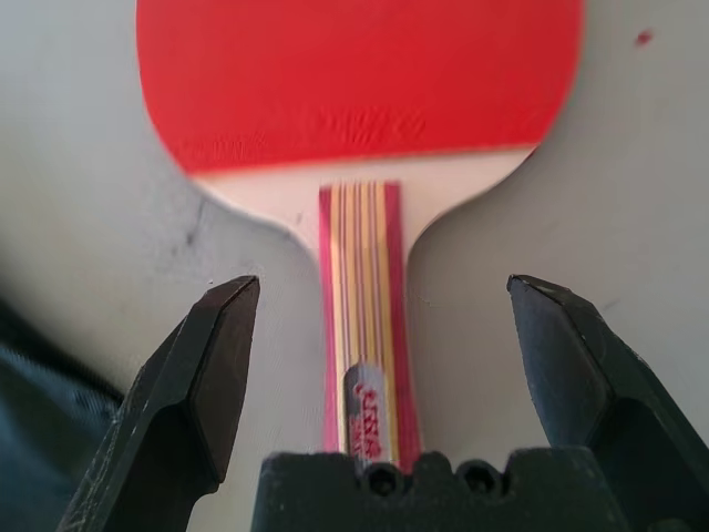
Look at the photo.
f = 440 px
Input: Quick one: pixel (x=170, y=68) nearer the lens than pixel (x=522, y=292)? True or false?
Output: false
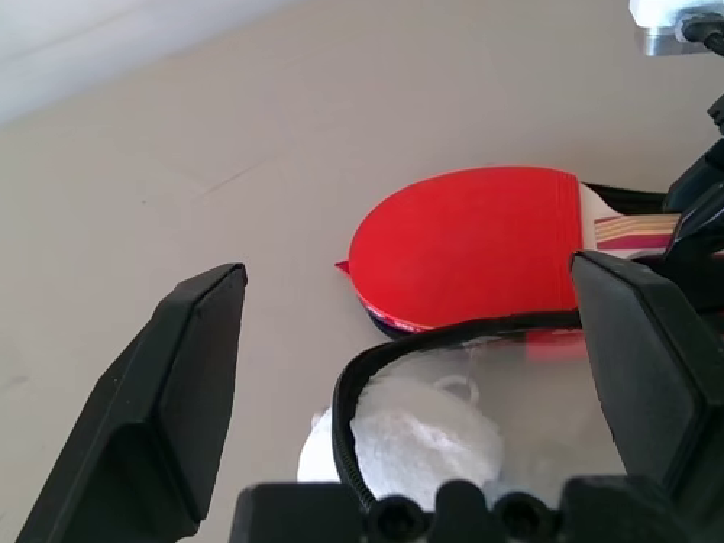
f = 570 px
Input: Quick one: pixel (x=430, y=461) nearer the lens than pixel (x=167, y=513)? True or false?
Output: false
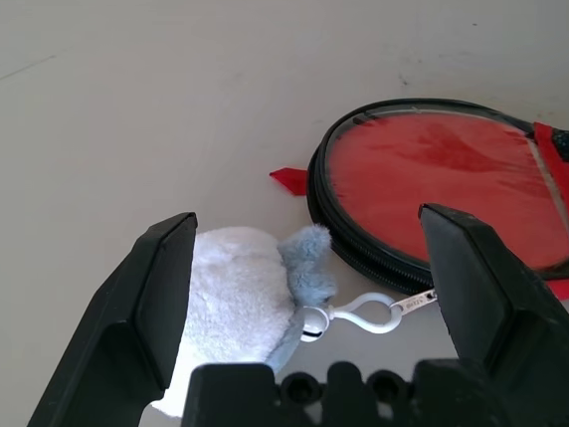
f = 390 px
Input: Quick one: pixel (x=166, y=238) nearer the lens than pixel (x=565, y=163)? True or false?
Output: true
